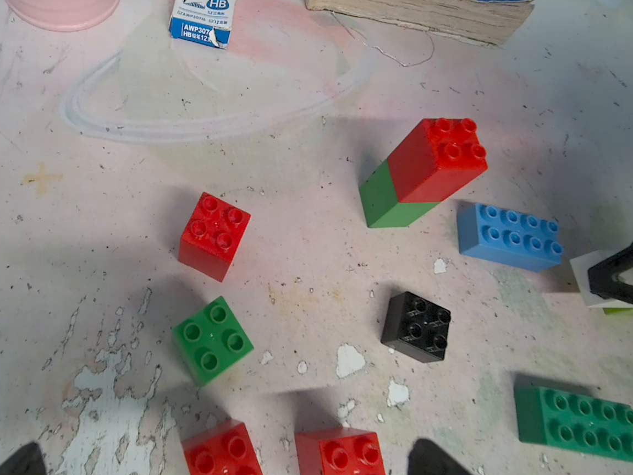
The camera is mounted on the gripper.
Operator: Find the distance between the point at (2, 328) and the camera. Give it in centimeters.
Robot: 17.9
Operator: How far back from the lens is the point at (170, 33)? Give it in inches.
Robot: 11.3
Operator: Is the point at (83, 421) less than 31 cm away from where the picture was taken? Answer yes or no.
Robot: yes
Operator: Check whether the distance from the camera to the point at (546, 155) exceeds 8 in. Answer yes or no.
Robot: yes
